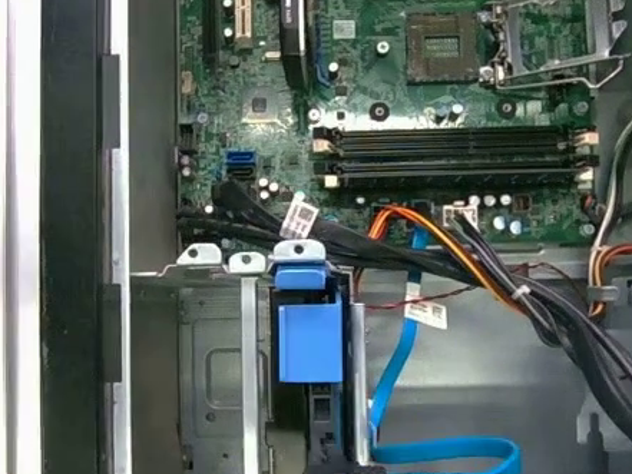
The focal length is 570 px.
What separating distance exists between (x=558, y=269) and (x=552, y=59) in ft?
0.39

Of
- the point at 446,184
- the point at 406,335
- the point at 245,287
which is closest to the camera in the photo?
the point at 245,287

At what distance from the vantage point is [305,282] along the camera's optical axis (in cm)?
18.8

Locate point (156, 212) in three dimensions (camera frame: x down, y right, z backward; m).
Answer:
(-0.012, -0.078, -0.279)

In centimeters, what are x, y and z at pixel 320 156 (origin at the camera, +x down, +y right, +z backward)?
(-4.6, 0.2, -33.3)

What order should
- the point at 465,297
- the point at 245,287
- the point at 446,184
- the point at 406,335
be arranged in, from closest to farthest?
1. the point at 245,287
2. the point at 406,335
3. the point at 446,184
4. the point at 465,297

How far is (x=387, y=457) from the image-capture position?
227mm

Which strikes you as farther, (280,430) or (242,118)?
(242,118)

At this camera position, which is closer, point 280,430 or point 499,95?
point 280,430

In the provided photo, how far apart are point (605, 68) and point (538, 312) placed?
0.15m

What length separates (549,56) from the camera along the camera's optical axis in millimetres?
343

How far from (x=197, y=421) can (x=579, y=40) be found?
0.32 m

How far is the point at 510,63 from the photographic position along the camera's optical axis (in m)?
0.34

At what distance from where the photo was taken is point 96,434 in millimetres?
171

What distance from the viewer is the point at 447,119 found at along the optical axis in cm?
34.0

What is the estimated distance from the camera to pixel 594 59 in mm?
319

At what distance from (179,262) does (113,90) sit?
0.06 metres

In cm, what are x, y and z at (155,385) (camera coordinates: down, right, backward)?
(7.6, -8.2, -28.4)

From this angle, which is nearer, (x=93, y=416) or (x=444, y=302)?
(x=93, y=416)

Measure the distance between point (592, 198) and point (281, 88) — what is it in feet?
0.63

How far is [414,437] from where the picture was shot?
33.7 centimetres

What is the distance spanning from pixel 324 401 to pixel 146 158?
14.6 centimetres

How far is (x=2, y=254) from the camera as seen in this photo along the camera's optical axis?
1.161ft
